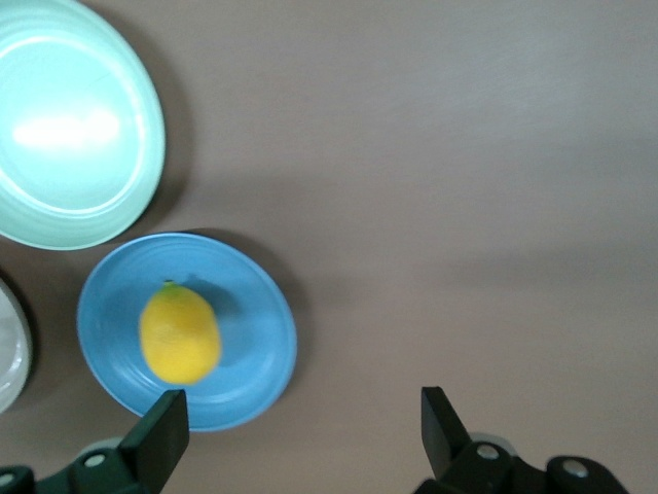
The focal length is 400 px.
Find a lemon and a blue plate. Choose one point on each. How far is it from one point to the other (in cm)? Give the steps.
Lemon: pixel (181, 332), depth ≈ 31.6 cm
Blue plate: pixel (252, 340), depth ≈ 36.4 cm
Difference across the image ≈ 5.0 cm
Depth difference = 36.4 − 31.6 = 4.8 cm
Distance = √(difference across the image² + depth difference²) = √(5.0² + 4.8²) = 6.9 cm
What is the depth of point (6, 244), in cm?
36.2
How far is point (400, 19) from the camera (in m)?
0.298
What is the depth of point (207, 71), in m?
0.314
